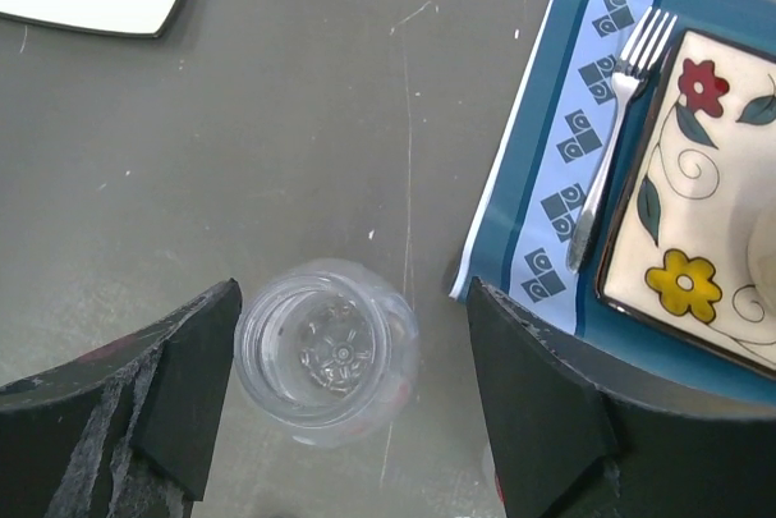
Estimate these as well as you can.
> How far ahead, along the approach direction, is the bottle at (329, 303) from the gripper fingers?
Looks like 83 mm.
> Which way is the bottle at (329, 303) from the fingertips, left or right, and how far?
Maybe 19 mm left.
